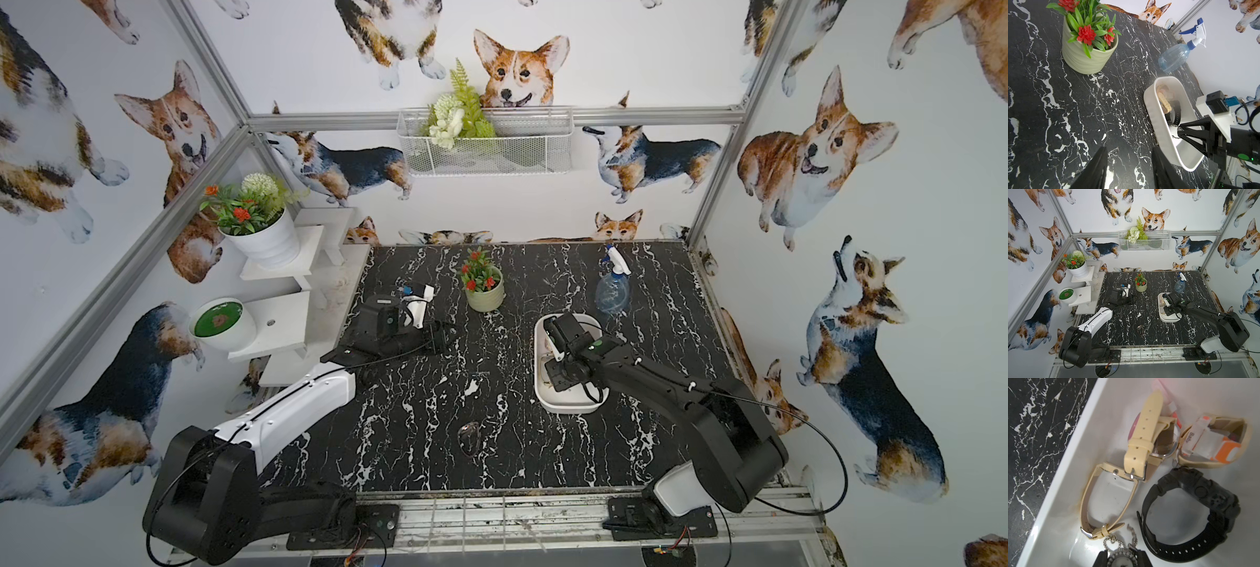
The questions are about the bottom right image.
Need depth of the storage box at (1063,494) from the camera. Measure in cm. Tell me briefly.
Around 9.2 cm.
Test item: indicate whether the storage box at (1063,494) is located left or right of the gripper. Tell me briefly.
My answer: left.
